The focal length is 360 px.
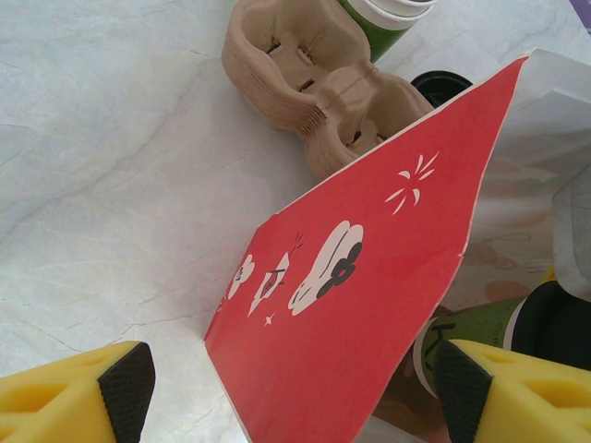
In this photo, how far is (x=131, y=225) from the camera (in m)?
0.30

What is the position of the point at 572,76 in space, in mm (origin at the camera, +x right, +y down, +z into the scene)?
(77, -40, 98)

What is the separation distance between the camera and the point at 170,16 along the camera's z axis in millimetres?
353

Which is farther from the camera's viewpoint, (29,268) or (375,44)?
(375,44)

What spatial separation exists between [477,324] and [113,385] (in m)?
0.19

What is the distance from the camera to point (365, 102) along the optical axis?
0.29m

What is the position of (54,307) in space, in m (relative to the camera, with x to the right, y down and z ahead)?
(-0.178, 0.064, 0.271)

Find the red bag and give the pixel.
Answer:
[369, 305]

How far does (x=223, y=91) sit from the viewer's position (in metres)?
0.35

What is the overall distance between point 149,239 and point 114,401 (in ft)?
0.80

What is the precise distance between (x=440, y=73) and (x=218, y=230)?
271mm

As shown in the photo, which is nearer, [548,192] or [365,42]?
[548,192]

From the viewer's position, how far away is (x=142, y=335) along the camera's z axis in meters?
0.28

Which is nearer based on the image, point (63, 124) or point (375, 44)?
point (63, 124)

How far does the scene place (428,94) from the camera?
14.67 inches

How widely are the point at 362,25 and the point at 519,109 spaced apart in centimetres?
23.2

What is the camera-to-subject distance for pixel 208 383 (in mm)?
291

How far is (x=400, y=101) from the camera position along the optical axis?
1.015 feet
